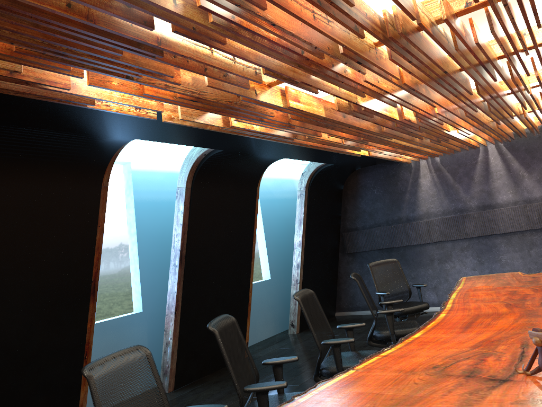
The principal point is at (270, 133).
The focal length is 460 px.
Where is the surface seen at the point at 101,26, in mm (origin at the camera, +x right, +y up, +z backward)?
(-879, 558, -2412)

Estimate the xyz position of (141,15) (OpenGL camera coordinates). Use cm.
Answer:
(-69, 63, -248)

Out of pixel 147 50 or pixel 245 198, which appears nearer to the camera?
pixel 147 50

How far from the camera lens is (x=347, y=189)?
10.4 metres

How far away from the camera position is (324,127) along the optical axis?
17.5ft

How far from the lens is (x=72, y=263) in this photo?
5031 mm

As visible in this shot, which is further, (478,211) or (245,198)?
(478,211)

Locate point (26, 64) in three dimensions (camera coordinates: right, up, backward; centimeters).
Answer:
(-142, 40, -270)

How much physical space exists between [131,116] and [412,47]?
100 inches

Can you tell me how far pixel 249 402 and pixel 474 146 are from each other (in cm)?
693

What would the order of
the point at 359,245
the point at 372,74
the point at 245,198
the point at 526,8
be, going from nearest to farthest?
the point at 372,74
the point at 526,8
the point at 245,198
the point at 359,245

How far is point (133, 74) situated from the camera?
3.08m

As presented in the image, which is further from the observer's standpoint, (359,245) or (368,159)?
(359,245)

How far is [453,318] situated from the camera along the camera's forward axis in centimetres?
422

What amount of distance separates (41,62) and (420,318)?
8120 mm

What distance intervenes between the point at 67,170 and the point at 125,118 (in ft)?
3.70

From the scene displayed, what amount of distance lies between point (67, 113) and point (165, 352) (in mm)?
3938

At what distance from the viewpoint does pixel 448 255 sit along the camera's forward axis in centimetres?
908

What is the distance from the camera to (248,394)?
3.37 meters

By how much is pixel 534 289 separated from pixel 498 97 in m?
2.19

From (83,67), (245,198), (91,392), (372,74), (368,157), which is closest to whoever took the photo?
(91,392)

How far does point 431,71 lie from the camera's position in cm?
392

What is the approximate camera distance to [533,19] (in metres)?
4.84
